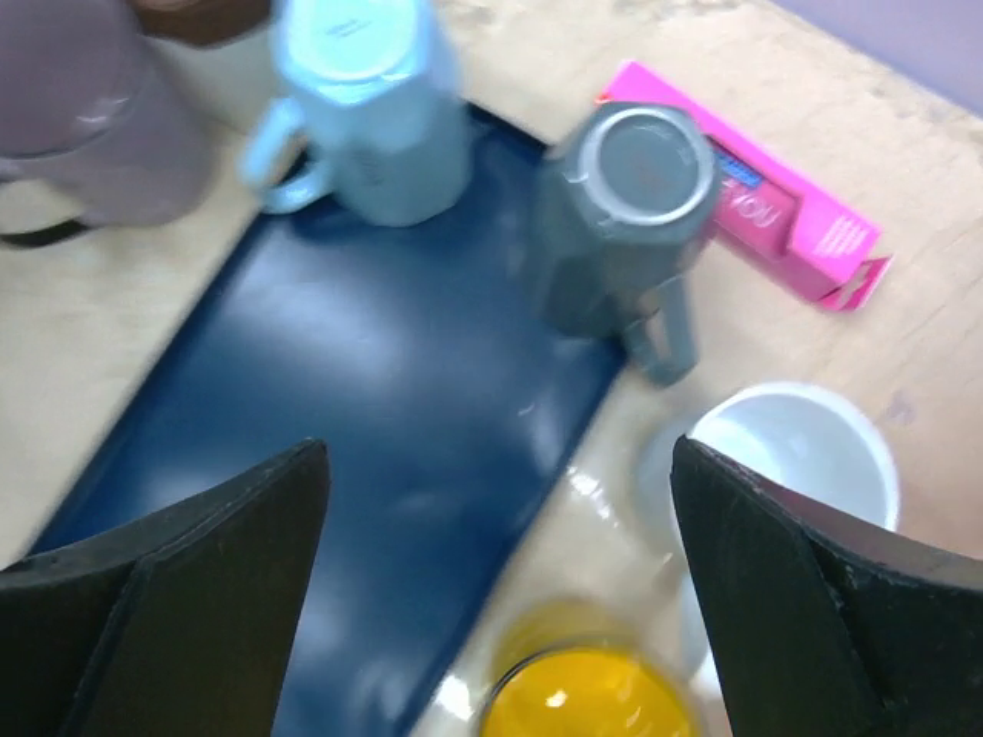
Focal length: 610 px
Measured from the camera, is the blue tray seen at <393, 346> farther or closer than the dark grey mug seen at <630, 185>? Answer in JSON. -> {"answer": "farther"}
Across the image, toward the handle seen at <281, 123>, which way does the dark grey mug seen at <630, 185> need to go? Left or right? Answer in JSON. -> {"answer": "left"}
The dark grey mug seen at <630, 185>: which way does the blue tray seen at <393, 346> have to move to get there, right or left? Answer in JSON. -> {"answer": "right"}
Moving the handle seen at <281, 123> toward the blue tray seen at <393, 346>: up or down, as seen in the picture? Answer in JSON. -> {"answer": "down"}
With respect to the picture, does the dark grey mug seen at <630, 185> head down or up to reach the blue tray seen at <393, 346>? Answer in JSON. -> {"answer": "down"}
